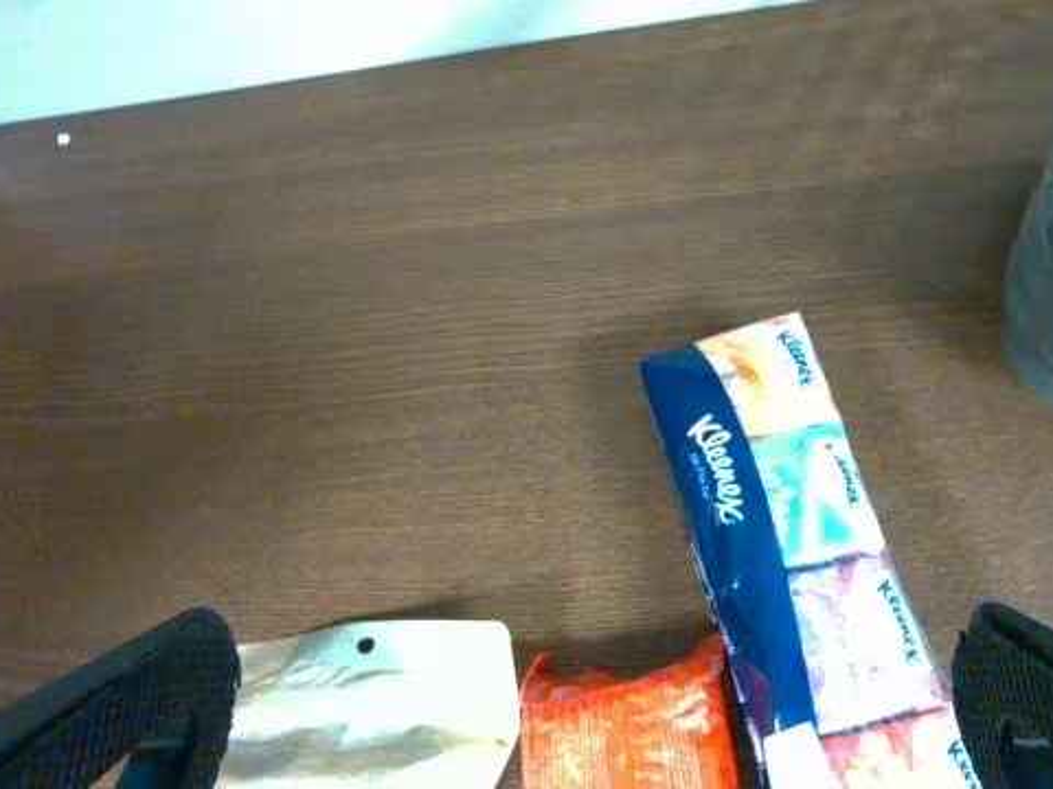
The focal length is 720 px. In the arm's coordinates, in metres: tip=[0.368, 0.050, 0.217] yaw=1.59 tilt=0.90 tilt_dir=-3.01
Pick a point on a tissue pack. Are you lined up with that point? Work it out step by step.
Tissue pack: pixel (790, 527)
Going straight down, the gripper lands at: (688, 702)
Error right in the picture: about 0.041 m
Error up in the picture: about 0.059 m
Picture right, in the arm's axes = (cos(yaw), sin(yaw)) = (cos(1.59), sin(1.59)) = (-0.019, 1.000)
Picture up, in the arm's axes = (-sin(yaw), cos(yaw)) = (-1.000, -0.019)
Move = error right * picture right + error up * picture up = 0.041 * (-0.019, 1.000) + 0.059 * (-1.000, -0.019) = (-0.060, 0.040) m
Target = tip + move = (0.368, 0.050) + (-0.060, 0.040) = (0.308, 0.090) m
Length of the move = sqrt((-0.060)^2 + 0.040^2) = 0.072 m
Lined up (within 0.02 m)? 0.072 >= 0.02, so no
